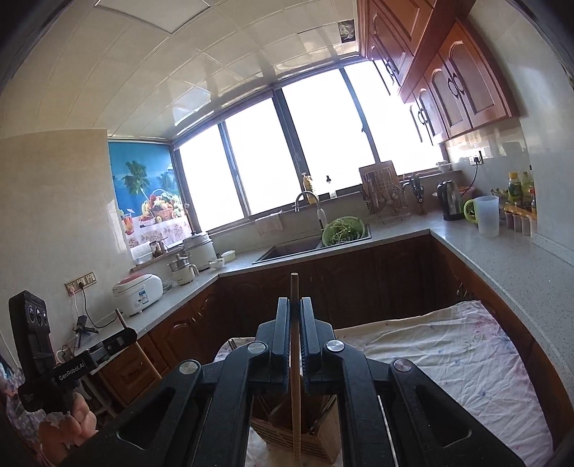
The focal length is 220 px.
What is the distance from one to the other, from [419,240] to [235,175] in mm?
1773

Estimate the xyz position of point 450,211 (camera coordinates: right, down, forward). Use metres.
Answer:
(0.913, -0.202, 1.027)

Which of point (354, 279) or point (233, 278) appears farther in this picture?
point (233, 278)

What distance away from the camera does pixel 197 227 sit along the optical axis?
2354 mm

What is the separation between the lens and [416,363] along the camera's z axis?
14.72 inches

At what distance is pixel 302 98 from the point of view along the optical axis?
172.1 cm

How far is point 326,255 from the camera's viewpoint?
1.278 meters

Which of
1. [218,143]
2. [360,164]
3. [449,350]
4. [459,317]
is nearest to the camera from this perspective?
[449,350]

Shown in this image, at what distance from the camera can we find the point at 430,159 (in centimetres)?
152.2

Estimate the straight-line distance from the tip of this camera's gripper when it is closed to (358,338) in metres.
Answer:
0.474

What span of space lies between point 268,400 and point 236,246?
1885 millimetres

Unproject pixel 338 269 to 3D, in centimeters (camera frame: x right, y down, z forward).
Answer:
(27.5, 13.4, 128.2)

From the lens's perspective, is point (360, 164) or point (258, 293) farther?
point (360, 164)

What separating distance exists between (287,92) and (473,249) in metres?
1.985

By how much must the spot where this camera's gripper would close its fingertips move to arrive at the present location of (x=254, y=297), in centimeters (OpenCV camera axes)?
(-26.5, 32.5, 138.5)

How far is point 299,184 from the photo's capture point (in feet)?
6.419

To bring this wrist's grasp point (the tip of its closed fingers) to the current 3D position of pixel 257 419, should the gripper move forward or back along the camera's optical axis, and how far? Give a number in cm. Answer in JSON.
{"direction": "forward", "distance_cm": 12.6}

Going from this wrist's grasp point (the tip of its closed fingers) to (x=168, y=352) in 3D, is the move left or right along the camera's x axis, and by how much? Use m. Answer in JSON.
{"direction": "left", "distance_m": 0.680}

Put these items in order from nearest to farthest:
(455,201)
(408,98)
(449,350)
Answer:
1. (449,350)
2. (455,201)
3. (408,98)

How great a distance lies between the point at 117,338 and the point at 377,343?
532 mm

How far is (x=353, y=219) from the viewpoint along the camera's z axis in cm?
148.1

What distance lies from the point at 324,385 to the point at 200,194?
253.5 cm

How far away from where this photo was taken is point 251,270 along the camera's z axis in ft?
4.759

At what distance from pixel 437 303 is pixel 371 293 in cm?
42.5

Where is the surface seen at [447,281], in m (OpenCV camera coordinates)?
(0.755, 0.171, 0.869)

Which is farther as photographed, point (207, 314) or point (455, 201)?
point (207, 314)

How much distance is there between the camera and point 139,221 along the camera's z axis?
1627 millimetres
